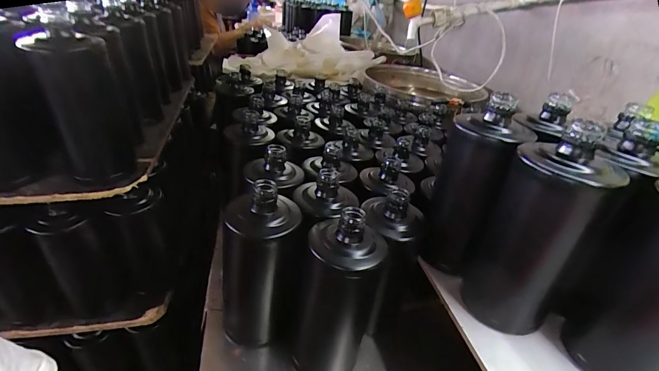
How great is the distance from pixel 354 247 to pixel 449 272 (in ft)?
0.462

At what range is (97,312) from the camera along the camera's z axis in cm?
49.7

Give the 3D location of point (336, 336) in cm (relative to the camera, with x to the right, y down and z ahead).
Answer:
(0.8, 16.4, 36.2)

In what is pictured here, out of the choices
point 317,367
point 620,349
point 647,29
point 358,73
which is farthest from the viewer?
point 358,73

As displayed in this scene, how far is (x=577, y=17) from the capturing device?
26.85 inches

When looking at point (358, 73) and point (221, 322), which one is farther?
point (358, 73)

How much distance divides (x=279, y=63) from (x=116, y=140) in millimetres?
697

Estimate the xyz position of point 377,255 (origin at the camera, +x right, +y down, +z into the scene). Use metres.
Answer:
(0.045, 0.067, 0.317)

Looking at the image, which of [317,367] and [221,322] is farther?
[221,322]

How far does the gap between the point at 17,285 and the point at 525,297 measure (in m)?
0.621

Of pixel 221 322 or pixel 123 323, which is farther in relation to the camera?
pixel 123 323

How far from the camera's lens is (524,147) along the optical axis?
294 mm

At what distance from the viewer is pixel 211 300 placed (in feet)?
1.439

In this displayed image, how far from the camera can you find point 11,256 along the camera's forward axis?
435mm

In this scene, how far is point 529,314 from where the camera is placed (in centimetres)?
31.2

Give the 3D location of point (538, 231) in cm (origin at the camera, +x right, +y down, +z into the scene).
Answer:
(18.4, 4.0, 29.3)

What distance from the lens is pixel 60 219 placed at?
0.441m

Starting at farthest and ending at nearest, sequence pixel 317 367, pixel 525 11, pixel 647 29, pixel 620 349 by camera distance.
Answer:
1. pixel 525 11
2. pixel 647 29
3. pixel 317 367
4. pixel 620 349

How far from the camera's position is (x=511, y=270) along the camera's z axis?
0.324 m

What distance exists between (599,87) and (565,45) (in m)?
0.119

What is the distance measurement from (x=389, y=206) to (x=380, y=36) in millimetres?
1198

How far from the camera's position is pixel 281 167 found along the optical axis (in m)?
0.420

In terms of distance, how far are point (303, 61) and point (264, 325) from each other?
0.796 metres
